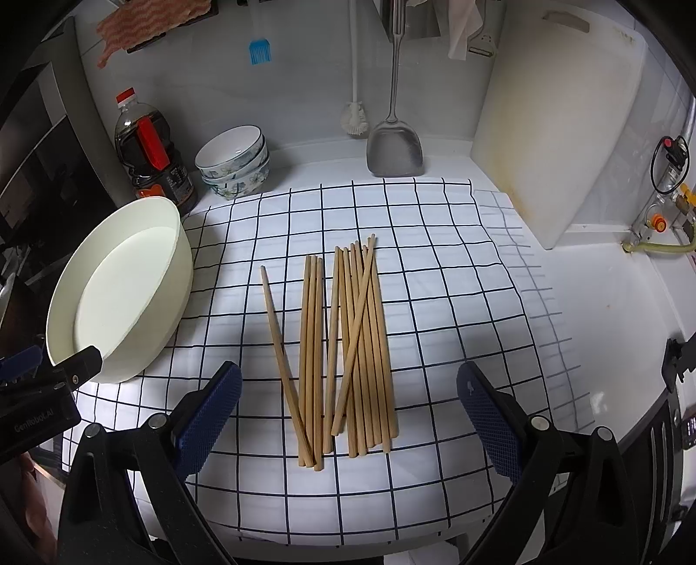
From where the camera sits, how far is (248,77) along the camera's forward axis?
29.9 centimetres

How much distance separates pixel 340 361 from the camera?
26.0 centimetres

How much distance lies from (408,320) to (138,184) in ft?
1.51

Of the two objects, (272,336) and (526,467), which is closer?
(526,467)

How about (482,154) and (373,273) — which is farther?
(482,154)

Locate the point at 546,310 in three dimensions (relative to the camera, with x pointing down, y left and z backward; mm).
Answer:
(18, -256, -280)

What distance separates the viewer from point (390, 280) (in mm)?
309

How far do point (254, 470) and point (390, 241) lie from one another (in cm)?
30.7

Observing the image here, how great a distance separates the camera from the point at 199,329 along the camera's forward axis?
0.917 ft

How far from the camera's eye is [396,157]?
377 mm

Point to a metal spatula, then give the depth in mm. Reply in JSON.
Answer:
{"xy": [393, 148], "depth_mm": 367}

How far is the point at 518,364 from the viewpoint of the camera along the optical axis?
247mm

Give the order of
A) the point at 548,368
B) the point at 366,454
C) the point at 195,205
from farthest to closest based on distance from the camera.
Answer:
the point at 195,205 > the point at 548,368 > the point at 366,454

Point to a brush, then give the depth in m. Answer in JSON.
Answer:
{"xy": [354, 117], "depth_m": 0.383}

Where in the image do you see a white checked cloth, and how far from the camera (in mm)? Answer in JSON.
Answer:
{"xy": [435, 270], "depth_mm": 314}

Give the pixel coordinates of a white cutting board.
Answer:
(552, 131)

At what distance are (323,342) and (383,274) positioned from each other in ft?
0.36

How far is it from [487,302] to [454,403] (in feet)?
0.42

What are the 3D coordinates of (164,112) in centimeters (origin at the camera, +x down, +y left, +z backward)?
(-32.4, 32.7, -30.1)

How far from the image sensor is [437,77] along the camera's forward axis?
33.1cm

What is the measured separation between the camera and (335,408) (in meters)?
0.23
